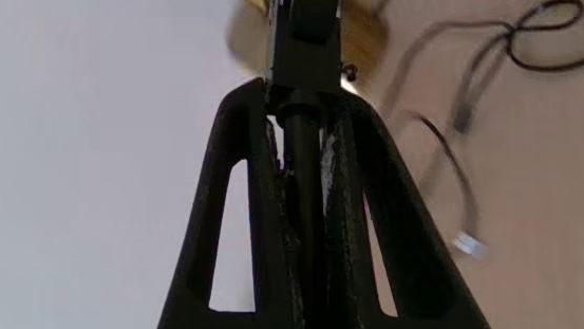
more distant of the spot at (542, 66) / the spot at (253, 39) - The spot at (253, 39)
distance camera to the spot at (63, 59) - 54.7 cm
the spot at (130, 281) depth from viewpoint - 51.9 cm
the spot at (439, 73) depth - 55.7 cm
